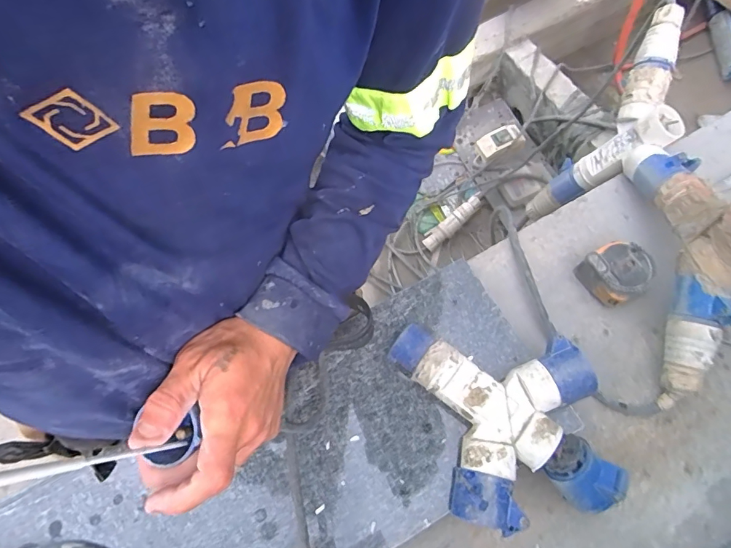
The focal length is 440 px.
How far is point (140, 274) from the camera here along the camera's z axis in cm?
24.5

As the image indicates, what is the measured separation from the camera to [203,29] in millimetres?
161

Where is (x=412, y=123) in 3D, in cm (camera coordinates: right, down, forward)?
(3.4, -10.8, 31.3)

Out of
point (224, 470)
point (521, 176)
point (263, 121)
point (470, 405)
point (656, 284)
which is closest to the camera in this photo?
point (263, 121)

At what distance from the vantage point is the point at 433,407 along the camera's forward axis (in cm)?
45.0

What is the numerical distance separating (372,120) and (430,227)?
1.036 metres

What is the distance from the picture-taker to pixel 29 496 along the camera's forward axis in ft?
1.530

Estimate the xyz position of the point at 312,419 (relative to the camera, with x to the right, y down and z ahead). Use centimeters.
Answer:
(-5.4, 15.2, 46.2)

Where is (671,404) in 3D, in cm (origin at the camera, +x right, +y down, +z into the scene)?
(31.6, 13.4, 43.4)

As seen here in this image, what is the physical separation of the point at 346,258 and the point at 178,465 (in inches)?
7.03

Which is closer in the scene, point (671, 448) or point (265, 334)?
point (265, 334)

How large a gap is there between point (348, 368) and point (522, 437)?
0.188 meters

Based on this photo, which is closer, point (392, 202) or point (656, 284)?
point (392, 202)

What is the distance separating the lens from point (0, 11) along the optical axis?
13.1 cm

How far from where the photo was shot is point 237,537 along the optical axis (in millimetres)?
427

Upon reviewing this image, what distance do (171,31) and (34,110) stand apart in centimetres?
5.6

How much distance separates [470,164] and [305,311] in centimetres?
116.3

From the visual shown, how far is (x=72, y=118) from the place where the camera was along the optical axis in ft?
0.548

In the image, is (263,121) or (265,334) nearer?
(263,121)

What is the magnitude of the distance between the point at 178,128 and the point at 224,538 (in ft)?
1.315

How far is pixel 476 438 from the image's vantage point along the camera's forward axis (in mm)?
399

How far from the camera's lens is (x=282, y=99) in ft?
0.673

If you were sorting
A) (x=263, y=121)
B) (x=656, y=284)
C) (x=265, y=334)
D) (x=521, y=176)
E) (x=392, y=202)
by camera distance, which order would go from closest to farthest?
(x=263, y=121) < (x=265, y=334) < (x=392, y=202) < (x=656, y=284) < (x=521, y=176)
